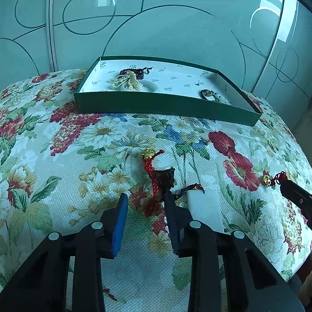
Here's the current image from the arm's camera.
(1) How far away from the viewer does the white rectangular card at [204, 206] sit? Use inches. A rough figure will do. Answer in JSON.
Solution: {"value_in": 5}
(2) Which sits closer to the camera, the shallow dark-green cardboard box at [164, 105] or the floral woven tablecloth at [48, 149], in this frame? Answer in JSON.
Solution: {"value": "floral woven tablecloth"}
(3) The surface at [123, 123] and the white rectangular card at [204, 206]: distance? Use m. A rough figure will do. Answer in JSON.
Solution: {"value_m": 0.14}
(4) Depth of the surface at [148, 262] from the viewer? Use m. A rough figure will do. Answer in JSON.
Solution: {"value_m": 0.10}
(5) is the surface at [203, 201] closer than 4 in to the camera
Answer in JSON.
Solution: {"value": false}
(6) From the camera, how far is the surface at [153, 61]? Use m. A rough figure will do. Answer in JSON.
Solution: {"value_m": 0.32}
